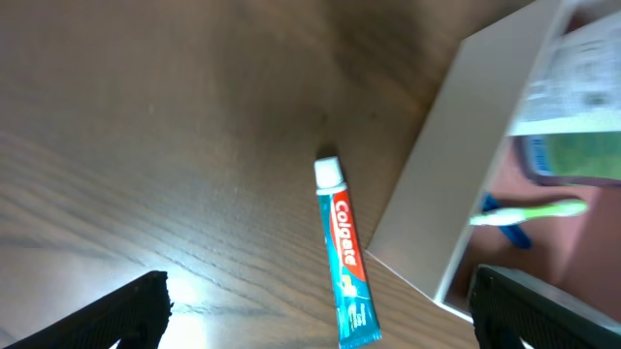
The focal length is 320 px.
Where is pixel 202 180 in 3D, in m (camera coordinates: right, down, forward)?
(-0.075, 0.004, 0.214)

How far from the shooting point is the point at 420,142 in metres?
0.240

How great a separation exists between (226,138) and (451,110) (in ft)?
0.516

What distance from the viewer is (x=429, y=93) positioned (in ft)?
0.811

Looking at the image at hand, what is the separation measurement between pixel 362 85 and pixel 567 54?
120mm

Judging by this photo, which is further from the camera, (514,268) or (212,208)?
(514,268)

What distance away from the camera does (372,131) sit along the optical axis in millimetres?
238

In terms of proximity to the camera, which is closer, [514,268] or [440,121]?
[440,121]

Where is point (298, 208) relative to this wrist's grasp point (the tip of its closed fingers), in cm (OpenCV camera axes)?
(-1.0, -0.9, 13.4)

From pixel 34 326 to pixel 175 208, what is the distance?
0.366 feet

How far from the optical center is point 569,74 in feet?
0.505

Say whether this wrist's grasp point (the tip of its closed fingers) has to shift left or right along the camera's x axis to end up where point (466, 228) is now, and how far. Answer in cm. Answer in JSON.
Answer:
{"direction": "right", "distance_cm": 7.7}

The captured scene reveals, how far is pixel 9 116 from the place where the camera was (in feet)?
0.617

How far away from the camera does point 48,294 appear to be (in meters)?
0.198

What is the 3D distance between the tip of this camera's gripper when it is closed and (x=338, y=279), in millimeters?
134

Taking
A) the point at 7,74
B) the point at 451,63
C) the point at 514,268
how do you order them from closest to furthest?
the point at 7,74 → the point at 451,63 → the point at 514,268

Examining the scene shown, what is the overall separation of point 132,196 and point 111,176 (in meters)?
0.018

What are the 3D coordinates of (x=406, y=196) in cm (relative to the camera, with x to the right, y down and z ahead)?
(6.6, 1.5, 22.4)

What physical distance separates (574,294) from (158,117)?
0.358 metres

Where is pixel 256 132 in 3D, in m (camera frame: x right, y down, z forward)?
(-0.039, -0.030, 0.220)

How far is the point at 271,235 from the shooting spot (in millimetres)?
226

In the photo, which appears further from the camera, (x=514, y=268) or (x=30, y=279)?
(x=514, y=268)

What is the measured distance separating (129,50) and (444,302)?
239mm

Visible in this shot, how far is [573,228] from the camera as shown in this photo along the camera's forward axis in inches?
11.16

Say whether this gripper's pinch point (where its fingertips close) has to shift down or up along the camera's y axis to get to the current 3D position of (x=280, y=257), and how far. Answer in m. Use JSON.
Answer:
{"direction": "down", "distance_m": 0.026}

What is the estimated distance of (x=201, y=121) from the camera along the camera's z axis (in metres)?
0.212

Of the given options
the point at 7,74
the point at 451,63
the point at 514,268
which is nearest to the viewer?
the point at 7,74
